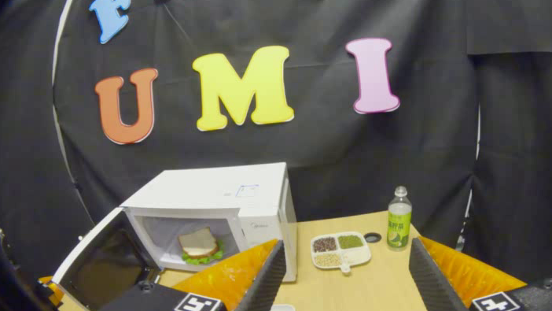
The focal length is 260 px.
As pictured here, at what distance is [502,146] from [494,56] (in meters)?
0.39

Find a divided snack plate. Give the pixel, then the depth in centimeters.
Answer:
(340, 249), 65.2 centimeters

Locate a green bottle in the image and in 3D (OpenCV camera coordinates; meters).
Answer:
(399,218), at (0.305, 0.187, 0.562)

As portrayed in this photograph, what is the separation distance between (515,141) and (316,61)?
2.579 ft

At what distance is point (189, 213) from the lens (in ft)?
1.72

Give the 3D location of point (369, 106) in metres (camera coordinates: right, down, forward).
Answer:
(0.321, -0.195, 0.818)

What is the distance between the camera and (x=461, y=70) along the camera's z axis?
714mm

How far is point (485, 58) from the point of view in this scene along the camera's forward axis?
2.059ft

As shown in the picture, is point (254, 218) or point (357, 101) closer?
point (254, 218)

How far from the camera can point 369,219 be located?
793 millimetres

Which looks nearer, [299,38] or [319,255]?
[319,255]

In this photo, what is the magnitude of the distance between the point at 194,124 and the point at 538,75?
1192 mm

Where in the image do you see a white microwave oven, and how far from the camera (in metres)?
(226, 194), 0.578 metres

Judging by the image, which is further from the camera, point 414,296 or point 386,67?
point 386,67

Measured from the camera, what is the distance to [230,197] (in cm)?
56.4

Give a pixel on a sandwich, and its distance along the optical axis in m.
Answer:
(199, 244), 0.643 m

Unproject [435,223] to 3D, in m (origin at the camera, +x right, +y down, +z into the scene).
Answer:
(0.692, 0.366, 0.924)

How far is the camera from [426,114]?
796 millimetres

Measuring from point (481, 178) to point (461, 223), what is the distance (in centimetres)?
29.9

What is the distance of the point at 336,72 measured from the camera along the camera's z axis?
0.81 m

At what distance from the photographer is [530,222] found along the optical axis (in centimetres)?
49.4
